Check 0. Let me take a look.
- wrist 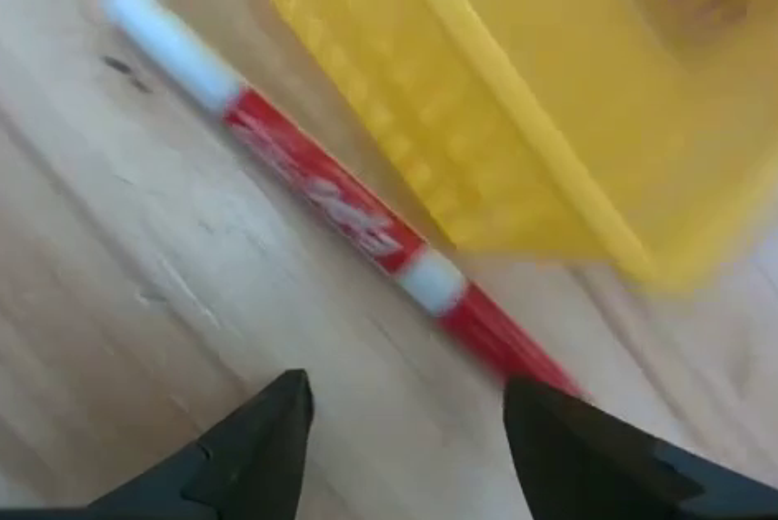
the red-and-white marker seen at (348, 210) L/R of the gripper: Left
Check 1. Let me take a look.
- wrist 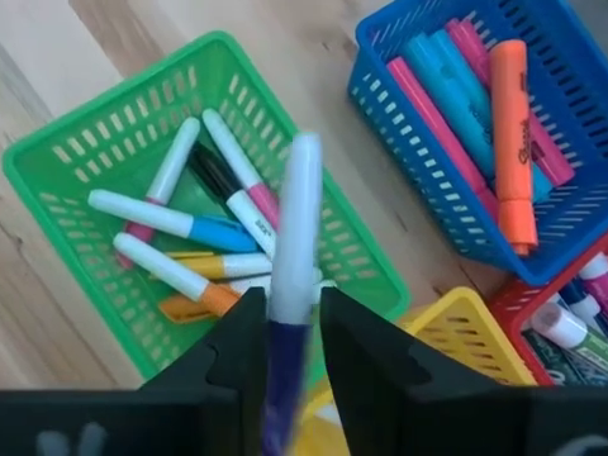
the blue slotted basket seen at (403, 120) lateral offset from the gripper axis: Right 6.6 cm
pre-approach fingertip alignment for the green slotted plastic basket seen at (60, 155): Left 9.7 cm and up 2.2 cm
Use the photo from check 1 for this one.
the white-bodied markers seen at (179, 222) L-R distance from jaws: Left 4.8 cm
